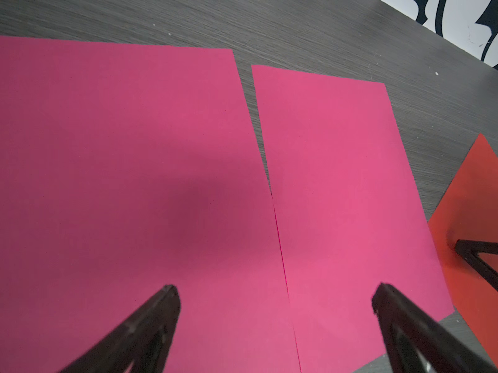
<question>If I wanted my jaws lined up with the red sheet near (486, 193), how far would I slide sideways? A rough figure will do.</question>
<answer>Right 36 centimeters.</answer>
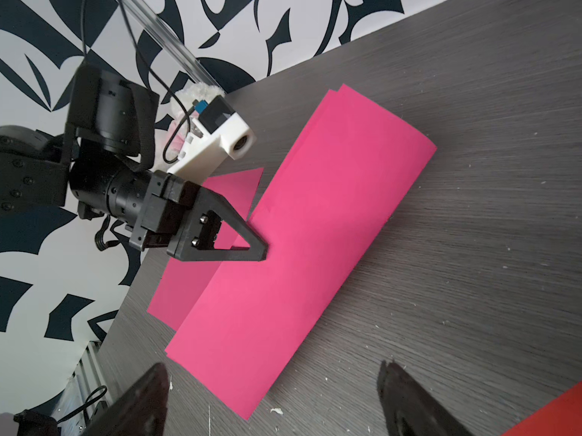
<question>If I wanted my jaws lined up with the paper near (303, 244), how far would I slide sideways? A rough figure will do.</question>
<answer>Right 2 centimeters.</answer>
